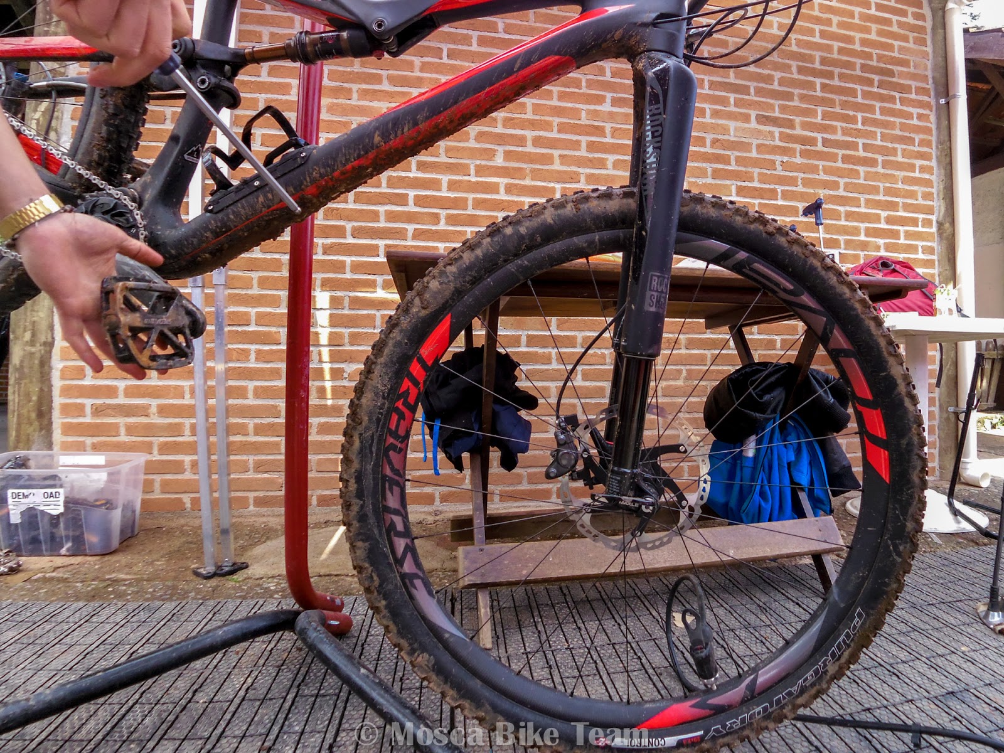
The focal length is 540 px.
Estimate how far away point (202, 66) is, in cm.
70.5
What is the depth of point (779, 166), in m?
1.776
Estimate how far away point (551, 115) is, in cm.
164.2
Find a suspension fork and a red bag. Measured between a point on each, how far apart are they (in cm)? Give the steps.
Suspension fork: pixel (649, 248), depth: about 67.5 cm
Red bag: pixel (901, 273), depth: about 151.3 cm
Gap in the image plane: about 93.8 cm
Depth gap = 151.3 - 67.5 = 83.8 cm
Straight-line distance = sqrt(gap in the image plane^2 + depth gap^2) = sqrt(93.8^2 + 83.8^2) = 125.8 cm
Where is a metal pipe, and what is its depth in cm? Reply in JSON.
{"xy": [304, 368], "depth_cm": 84.7}
